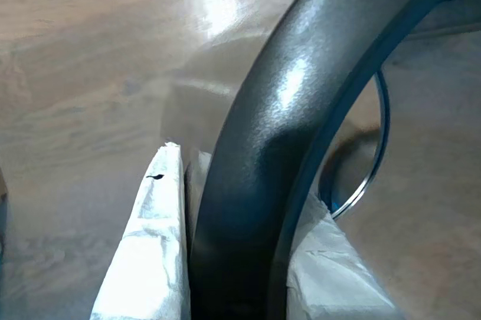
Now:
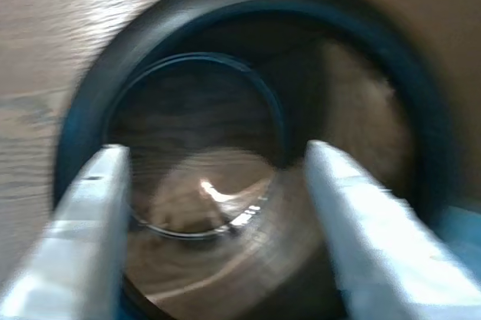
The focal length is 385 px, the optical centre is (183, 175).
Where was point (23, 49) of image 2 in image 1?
[166, 38]
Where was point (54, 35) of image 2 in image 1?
[184, 25]
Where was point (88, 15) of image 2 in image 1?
[204, 8]
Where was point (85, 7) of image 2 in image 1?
[202, 3]
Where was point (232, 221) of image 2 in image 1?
hidden
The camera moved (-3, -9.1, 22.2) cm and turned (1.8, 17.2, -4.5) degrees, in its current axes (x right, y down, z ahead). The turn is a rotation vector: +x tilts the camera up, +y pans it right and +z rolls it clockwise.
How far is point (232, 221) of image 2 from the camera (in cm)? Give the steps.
In image 1: hidden, so can't triangulate
Depth by eye ≈ 50.4 cm
